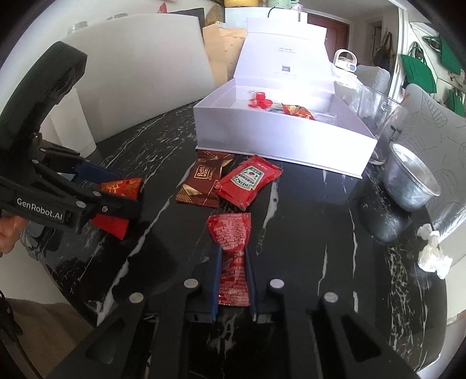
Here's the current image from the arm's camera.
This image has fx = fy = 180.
**Edge to edge, how wide is the Heinz ketchup sachet at pixel [247, 182] in m?**
0.034 metres

**How far off is the brown chocolate packet from whoever took this picture in m?**
0.169 metres

**checking depth order, the open white box or the Heinz ketchup sachet at pixel [247, 182] nearer the camera?**
the Heinz ketchup sachet

